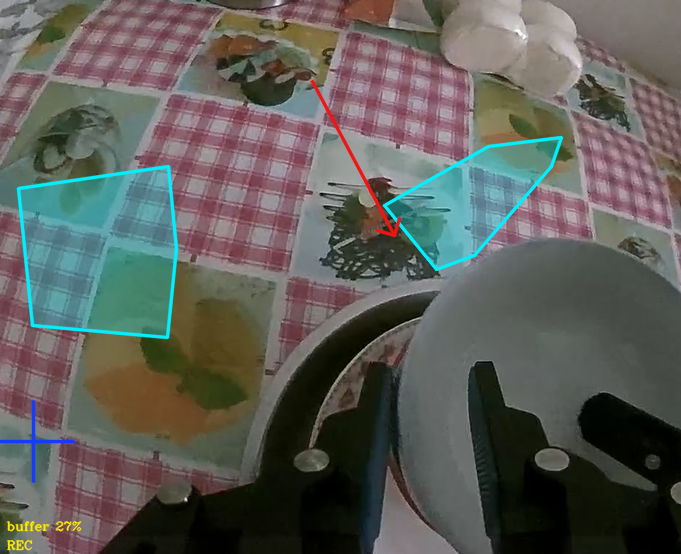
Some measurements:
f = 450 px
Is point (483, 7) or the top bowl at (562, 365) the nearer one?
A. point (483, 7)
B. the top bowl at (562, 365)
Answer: B
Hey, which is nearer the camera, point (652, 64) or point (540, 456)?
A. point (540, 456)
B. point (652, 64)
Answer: A
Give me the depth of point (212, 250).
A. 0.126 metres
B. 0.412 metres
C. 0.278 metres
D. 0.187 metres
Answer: C
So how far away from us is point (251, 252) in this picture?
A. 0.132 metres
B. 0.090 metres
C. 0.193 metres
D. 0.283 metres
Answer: D
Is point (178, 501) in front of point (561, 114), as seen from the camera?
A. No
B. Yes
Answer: B
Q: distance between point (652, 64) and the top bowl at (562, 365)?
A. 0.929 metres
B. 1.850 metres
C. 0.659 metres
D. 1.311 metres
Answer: C
